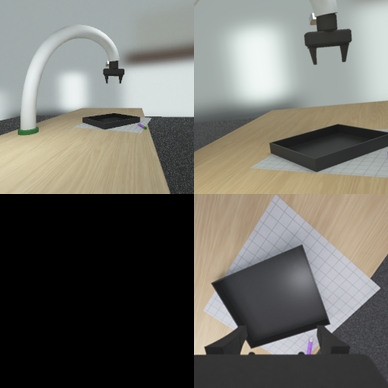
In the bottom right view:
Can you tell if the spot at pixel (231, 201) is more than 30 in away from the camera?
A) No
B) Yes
A
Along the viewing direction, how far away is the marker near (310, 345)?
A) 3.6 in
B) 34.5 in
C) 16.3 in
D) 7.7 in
C
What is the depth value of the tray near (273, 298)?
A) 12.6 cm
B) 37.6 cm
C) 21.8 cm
B
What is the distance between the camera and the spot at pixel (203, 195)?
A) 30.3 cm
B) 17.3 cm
A
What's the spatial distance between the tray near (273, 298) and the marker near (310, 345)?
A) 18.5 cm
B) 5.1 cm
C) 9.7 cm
A
